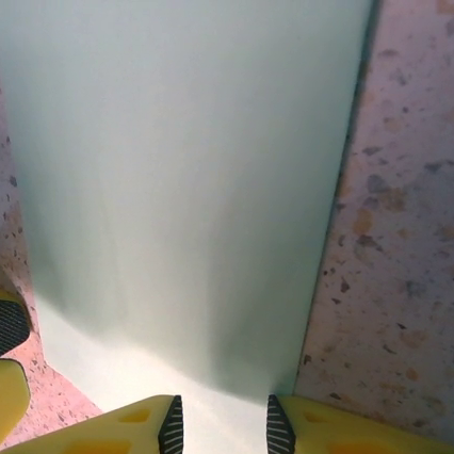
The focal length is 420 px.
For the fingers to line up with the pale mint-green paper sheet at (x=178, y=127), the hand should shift 1 centimeter to the left.
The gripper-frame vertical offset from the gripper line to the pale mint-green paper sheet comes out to 6 centimeters up.
